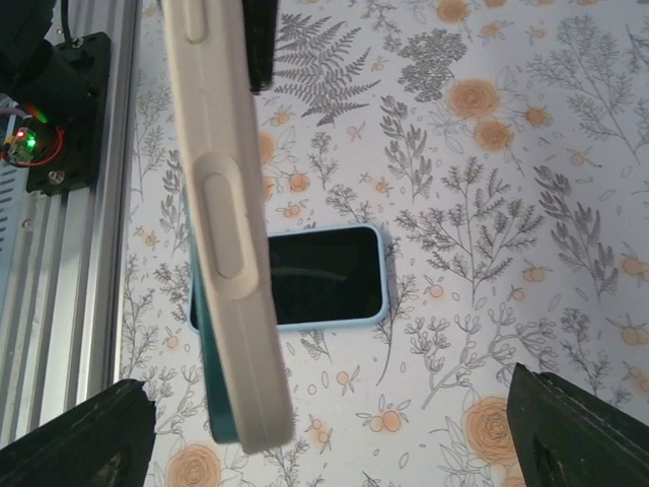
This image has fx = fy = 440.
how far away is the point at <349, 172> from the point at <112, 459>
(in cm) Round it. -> 30 cm
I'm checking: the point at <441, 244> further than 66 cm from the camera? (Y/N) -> N
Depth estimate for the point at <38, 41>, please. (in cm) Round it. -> 36 cm
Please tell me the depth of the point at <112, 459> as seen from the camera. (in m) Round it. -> 0.08 m
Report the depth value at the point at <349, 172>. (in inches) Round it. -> 14 in
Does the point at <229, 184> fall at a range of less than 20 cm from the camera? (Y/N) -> Y
